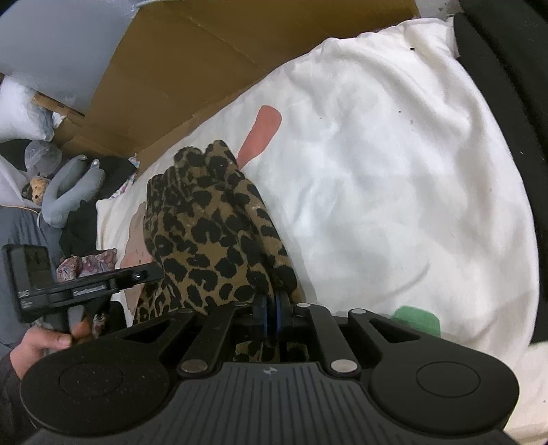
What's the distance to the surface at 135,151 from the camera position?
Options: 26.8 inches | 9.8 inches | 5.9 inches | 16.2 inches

26.8 inches

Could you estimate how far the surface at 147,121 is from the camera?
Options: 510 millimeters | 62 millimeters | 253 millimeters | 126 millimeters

510 millimeters

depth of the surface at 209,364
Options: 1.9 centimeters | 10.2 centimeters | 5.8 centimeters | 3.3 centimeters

5.8 centimeters

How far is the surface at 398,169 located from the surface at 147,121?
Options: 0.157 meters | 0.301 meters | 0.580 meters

0.580 meters

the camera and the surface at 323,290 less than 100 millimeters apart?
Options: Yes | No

No

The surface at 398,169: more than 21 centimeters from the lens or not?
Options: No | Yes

No

